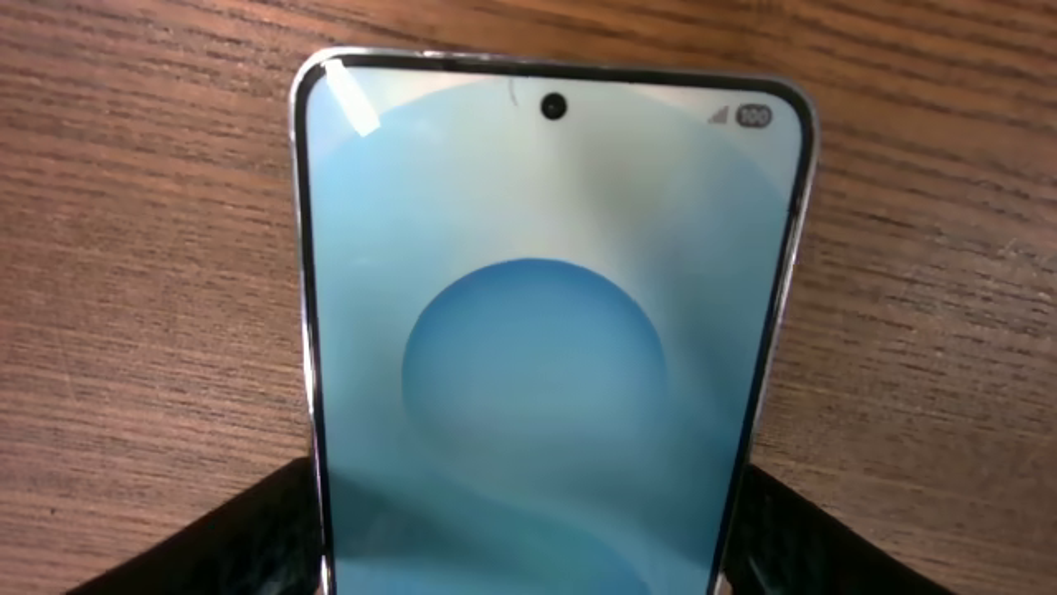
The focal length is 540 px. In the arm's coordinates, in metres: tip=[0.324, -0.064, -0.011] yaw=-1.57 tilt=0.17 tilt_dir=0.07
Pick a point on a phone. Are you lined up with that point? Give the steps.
Phone: pixel (537, 331)
Where the gripper would land: (524, 488)
Offset right in the image ≈ 0.002 m
Offset up in the image ≈ 0.032 m
Image right, in the arm's axes = (cos(yaw), sin(yaw)) = (cos(-1.57), sin(-1.57)) = (0.001, -1.000)
Image up, in the arm's axes = (-sin(yaw), cos(yaw)) = (1.000, 0.001)
Move = offset right × image right + offset up × image up = 0.002 × (0.001, -1.000) + 0.032 × (1.000, 0.001) = (0.032, -0.002) m
Goal = tip + move = (0.324, -0.064) + (0.032, -0.002) = (0.356, -0.066) m
Distance to move = √(0.032² + (-0.002)²) = 0.032 m
Lined up (within 0.02 m)? 0.032 ≥ 0.02, so no
